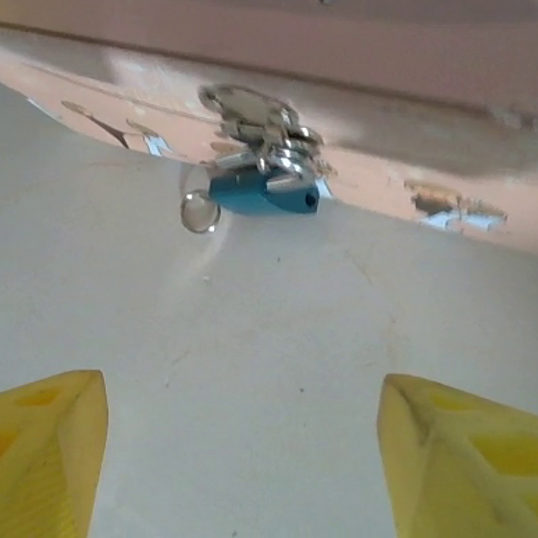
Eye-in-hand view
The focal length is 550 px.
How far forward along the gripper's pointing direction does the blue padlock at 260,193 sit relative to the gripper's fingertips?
7.1 centimetres.
